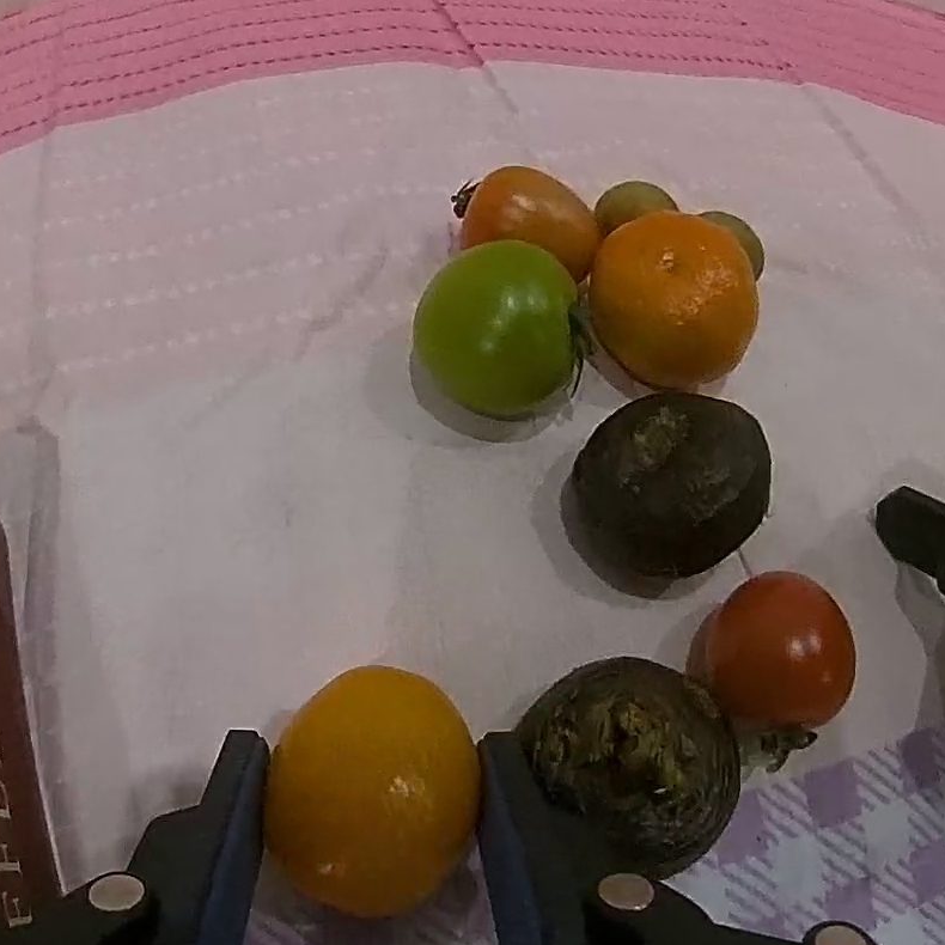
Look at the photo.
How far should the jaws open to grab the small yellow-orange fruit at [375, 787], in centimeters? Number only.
3.1
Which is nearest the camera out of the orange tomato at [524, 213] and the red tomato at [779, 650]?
red tomato
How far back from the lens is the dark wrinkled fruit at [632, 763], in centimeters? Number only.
10.8
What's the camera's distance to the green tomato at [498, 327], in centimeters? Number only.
13.4
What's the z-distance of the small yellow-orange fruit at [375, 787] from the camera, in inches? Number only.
3.9
